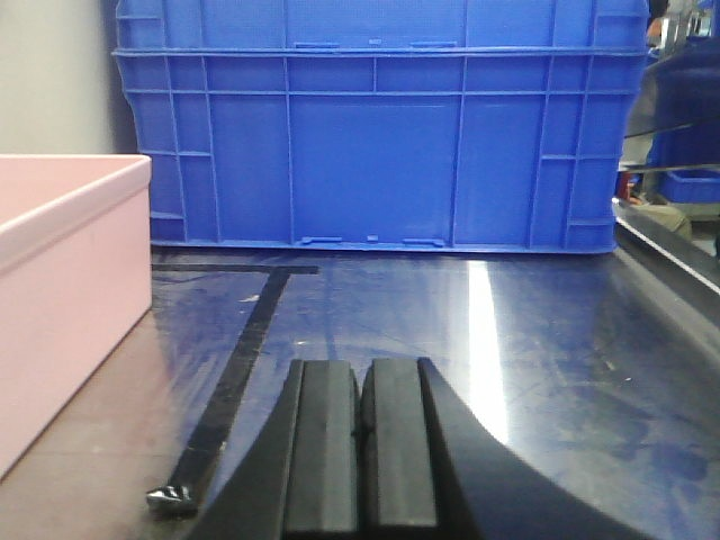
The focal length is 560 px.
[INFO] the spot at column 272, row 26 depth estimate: 44.7 cm
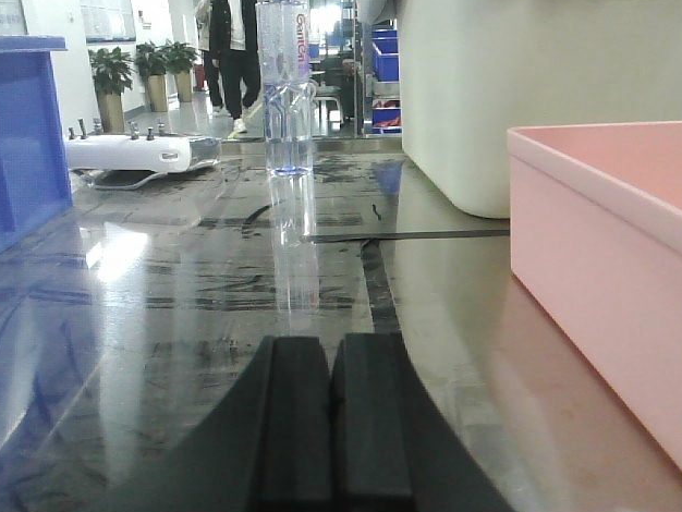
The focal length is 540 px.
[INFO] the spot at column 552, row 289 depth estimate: 31.2 cm
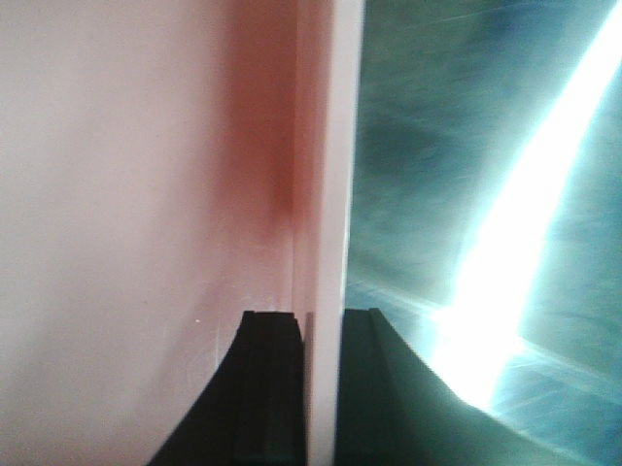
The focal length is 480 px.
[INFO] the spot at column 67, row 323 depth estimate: 16.4 cm
